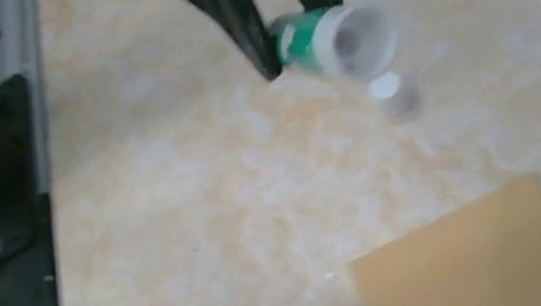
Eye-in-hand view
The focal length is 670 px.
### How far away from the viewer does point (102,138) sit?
54.6 cm

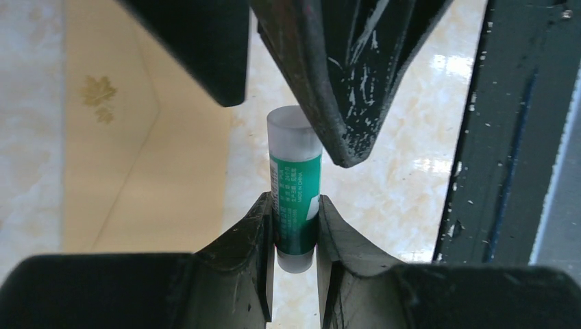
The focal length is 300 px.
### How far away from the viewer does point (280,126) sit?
9.4 cm

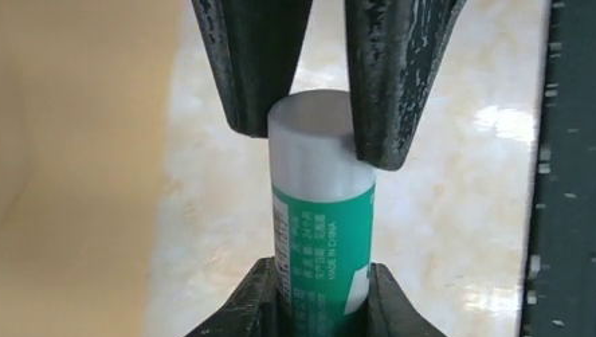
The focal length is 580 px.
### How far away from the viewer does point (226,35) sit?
9.1 cm

